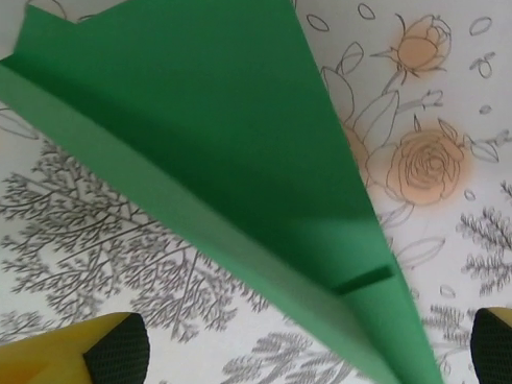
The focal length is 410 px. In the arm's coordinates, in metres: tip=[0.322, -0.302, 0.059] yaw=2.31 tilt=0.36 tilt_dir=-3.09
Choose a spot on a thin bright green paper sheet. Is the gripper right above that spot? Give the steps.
Thin bright green paper sheet: at (187, 94)
Spot straight below the gripper: (280, 267)
Error right in the image ≈ -0.025 m
Error up in the image ≈ 0.054 m
Image right, in the arm's axes = (cos(yaw), sin(yaw)) = (cos(2.31), sin(2.31)) = (-0.674, 0.739)
Image up, in the arm's axes = (-sin(yaw), cos(yaw)) = (-0.739, -0.674)
Move = error right * image right + error up * image up = -0.025 * (-0.674, 0.739) + 0.054 * (-0.739, -0.674) = (-0.023, -0.055) m
Goal = tip + move = (0.322, -0.302) + (-0.023, -0.055) = (0.299, -0.357) m
Distance to move = sqrt((-0.023)^2 + (-0.055)^2) = 0.060 m
Lined up (within 0.02 m)? 0.060 >= 0.02, so no
